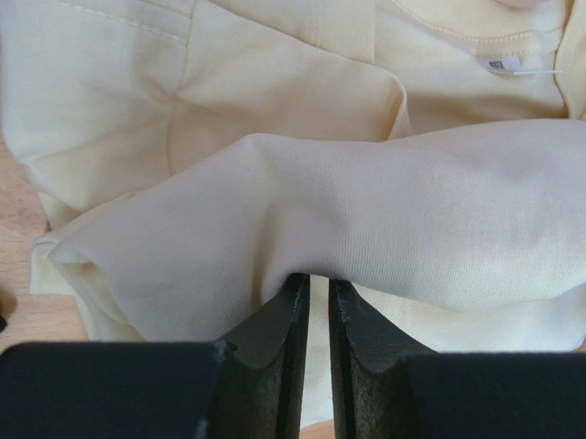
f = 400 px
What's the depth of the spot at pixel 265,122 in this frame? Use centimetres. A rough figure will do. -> 16 cm
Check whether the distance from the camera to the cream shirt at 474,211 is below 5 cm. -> no
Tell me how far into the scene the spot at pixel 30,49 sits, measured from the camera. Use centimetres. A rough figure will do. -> 13 cm
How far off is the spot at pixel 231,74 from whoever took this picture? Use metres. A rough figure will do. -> 0.15 m
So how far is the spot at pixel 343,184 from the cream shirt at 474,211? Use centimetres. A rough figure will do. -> 4 cm
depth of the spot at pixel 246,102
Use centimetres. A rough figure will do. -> 15 cm
